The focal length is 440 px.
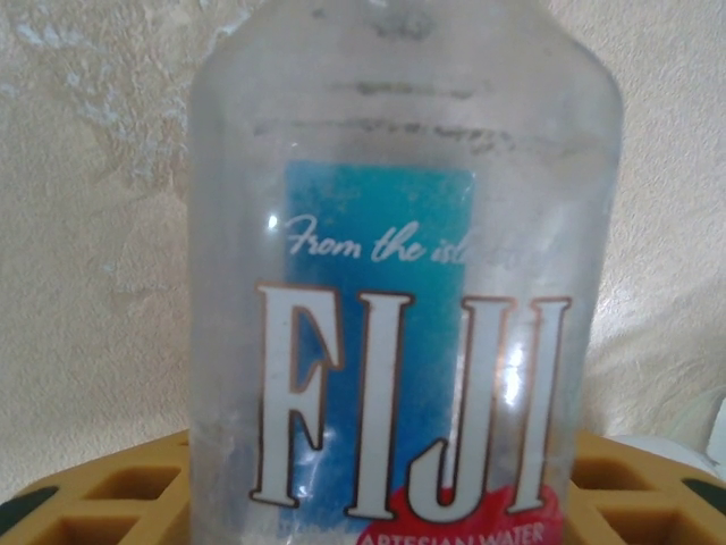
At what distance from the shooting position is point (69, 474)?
6.7 cm

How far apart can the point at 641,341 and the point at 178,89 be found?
12.9 centimetres

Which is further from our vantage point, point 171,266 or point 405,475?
point 171,266

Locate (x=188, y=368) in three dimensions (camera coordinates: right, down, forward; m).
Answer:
(-0.039, 0.023, 0.102)

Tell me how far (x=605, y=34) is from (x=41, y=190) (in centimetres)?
12.6

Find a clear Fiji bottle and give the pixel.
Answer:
(403, 285)

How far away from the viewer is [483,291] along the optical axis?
0.165ft

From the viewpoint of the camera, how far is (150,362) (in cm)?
10.1

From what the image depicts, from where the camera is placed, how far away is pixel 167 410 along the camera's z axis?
0.10 metres

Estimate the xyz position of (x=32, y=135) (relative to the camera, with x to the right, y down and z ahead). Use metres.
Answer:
(-0.065, -0.027, 0.087)

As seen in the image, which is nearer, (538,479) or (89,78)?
(538,479)

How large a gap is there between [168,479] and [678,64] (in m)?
0.14

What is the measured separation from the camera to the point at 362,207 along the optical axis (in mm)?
49

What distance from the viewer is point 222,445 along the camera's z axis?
0.181ft

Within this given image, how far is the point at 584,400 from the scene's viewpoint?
11.9 centimetres

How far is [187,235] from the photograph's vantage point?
96mm

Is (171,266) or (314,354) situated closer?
(314,354)

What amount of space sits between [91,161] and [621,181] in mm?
119
